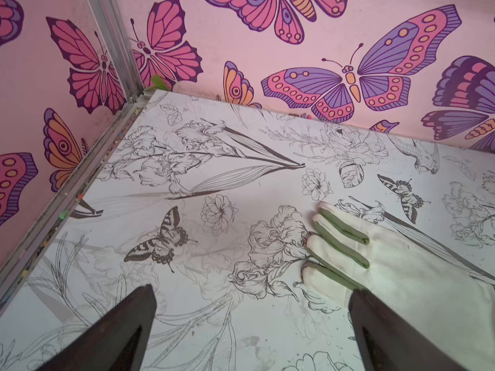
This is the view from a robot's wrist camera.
To bring the tool in line with the glove, nudge it right.
The distance between the camera and the glove comes out to 0.285 m.
